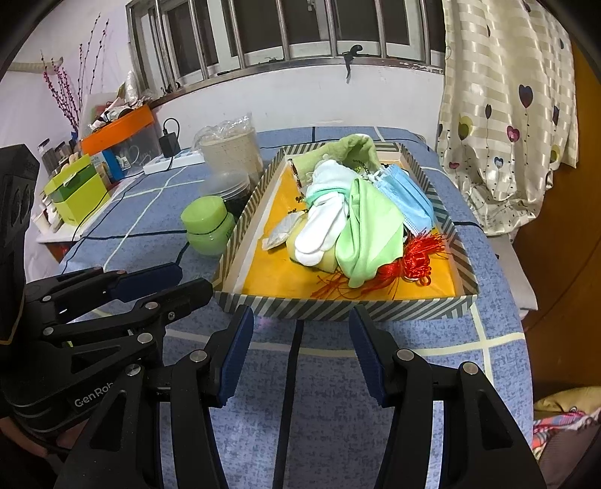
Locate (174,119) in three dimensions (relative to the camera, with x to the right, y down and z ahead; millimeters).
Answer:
(-459, -490, 660)

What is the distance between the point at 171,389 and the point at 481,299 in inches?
9.60

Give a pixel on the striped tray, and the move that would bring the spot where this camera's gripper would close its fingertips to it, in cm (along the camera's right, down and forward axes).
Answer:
(338, 310), offset (2.9, 0.8, 4.3)

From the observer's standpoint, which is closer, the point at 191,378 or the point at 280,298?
the point at 191,378

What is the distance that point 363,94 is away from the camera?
0.545 meters

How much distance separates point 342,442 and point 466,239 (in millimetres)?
247

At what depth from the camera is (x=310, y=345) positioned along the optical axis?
172 millimetres

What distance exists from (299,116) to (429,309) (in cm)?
66.8

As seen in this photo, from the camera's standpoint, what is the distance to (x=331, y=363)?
15.6 centimetres

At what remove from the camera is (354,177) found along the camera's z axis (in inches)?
8.69

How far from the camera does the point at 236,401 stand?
0.142m

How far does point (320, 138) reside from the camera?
504 millimetres

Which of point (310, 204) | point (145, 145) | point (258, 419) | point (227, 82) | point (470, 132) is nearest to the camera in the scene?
point (258, 419)

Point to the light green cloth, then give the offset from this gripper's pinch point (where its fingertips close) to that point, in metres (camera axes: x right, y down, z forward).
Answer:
[370, 233], offset (0.062, -0.053, 0.068)

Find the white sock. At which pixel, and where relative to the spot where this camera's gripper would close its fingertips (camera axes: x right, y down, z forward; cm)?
[319,230], offset (1.6, -5.5, 6.0)

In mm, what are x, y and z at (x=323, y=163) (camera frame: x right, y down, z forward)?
(27, -97, 240)

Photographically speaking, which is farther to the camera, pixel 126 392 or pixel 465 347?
pixel 465 347

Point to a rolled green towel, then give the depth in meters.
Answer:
(349, 151), 0.273 meters

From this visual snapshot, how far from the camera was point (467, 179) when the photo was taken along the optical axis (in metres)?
0.579

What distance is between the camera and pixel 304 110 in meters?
0.610

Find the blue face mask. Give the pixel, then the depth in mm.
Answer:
[408,196], 219 mm

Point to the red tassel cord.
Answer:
(409, 263)

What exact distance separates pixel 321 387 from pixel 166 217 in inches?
14.11
